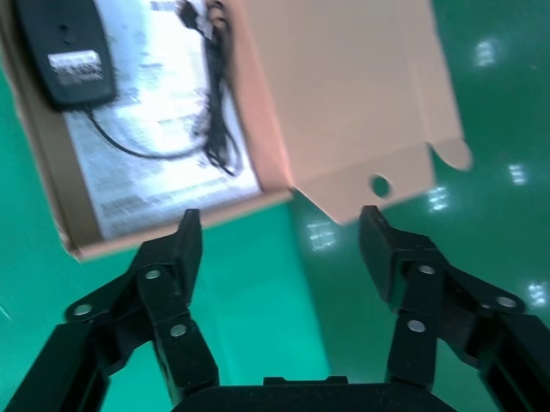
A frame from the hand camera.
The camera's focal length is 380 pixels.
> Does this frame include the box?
yep
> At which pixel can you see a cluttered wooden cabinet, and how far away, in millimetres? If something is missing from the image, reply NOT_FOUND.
NOT_FOUND
